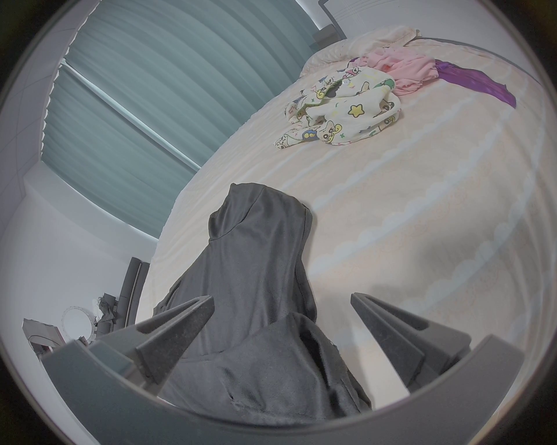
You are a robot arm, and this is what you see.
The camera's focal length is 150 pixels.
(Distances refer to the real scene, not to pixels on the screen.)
Measured point to point, the spot at (376,143) and the spot at (251,261) are 25.4 cm apart.
distance from the spot at (391,257) to the spot at (168,211) is roughly 235.4 cm
The distance separating the spot at (319,249) and the spot at (235,205) is roughly 22.9 cm.
Between the spot at (391,257) and the spot at (251,261), the one closer to the camera is the spot at (391,257).
Comparing the spot at (168,211) and the spot at (235,205), the smaller distance from the camera belongs to the spot at (235,205).
The nearer to the camera, of the spot at (376,143) and the spot at (161,143), is the spot at (376,143).
